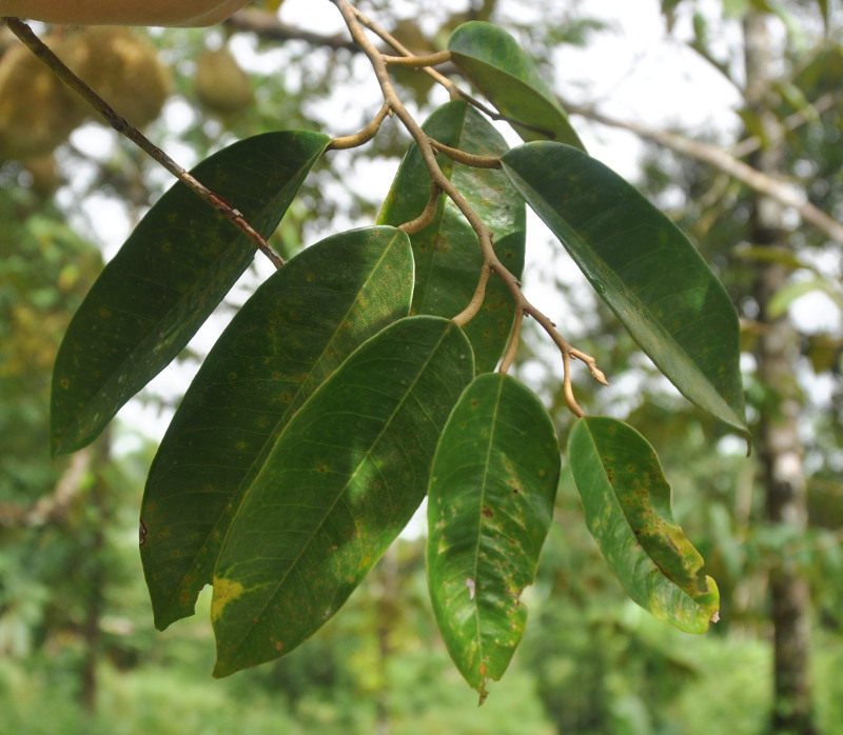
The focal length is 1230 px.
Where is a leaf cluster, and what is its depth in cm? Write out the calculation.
Position in the image: (394, 374)
Opposite edges: (57, 448), (716, 279)
Apparent size = sqrt((716 - 57)^2 + (448 - 279)^2) = 680 px
Actual size ≈ 21.5 cm
Depth = focal length * actual size / apparent size = 1230 * 21.5 / 680 = 38.9 cm
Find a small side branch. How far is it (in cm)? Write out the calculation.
Position in the image: (419, 59)
Opposite edges: (384, 60), (450, 58)
Apparent size = sqrt((450 - 384)^2 + (60 - 58)^2) = 66 px
Actual size ≈ 2.4 cm
Depth = focal length * actual size / apparent size = 1230 * 2.4 / 66 = 44.7 cm
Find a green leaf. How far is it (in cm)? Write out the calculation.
Position in the image: (260, 398)
Opposite edges: (146, 581), (374, 227)
Apparent size = sqrt((374 - 146)^2 + (581 - 227)^2) = 421 px
Actual size ≈ 13.3 cm
Depth = focal length * actual size / apparent size = 1230 * 13.3 / 421 = 38.9 cm
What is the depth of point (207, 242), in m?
0.418
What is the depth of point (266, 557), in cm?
36.5
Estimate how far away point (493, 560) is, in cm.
37.7
